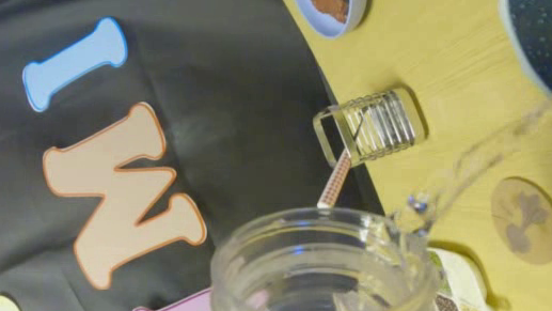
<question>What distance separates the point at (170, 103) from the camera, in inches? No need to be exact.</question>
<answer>29</answer>
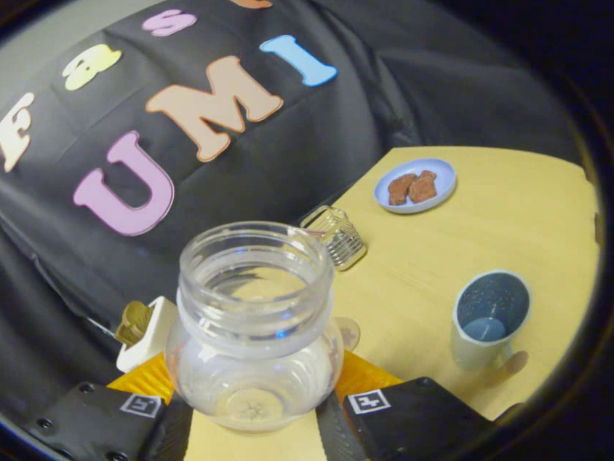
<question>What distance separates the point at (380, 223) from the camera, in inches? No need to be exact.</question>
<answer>20</answer>
